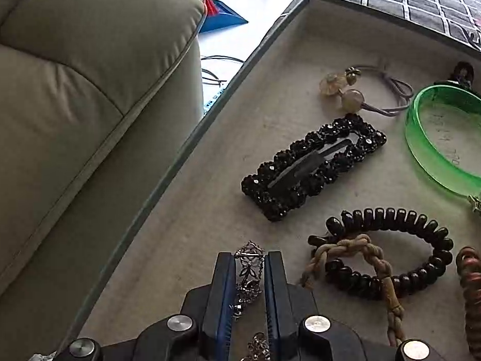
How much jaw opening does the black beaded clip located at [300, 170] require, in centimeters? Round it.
To grasp the black beaded clip located at [300, 170], the gripper must open about 3 cm.
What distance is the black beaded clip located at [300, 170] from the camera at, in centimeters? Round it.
The black beaded clip located at [300, 170] is at a depth of 15 cm.
